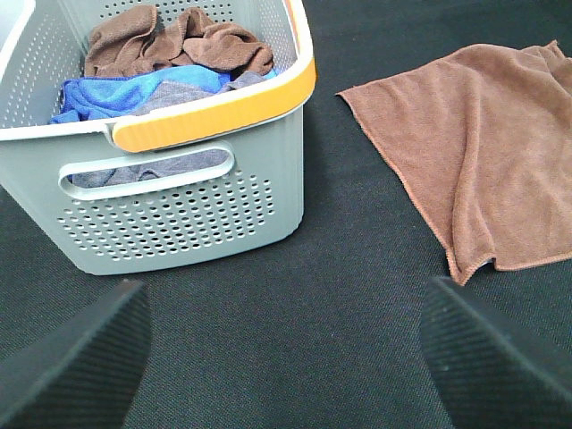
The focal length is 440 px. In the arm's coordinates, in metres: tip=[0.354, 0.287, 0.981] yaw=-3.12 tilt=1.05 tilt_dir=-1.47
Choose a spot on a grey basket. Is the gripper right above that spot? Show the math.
Grey basket: pixel (179, 206)
Where the gripper would land: below the picture
Offset right in the picture ≈ -0.100 m
Offset up in the picture ≈ 0.165 m
Picture right, in the arm's axes = (cos(yaw), sin(yaw)) = (cos(-3.12), sin(-3.12)) = (-1.000, -0.022)
Picture up, in the arm's axes = (-sin(yaw), cos(yaw)) = (0.022, -1.000)
Move = offset right × picture right + offset up × picture up = -0.100 × (-1.000, -0.022) + 0.165 × (0.022, -1.000) = (0.104, -0.163) m
Target = tip + move = (0.354, 0.287) + (0.104, -0.163) = (0.458, 0.124) m
Length of the move = √(0.104² + (-0.163)²) = 0.193 m
Lined up (within 0.02 m)? 0.193 ≥ 0.02, so no
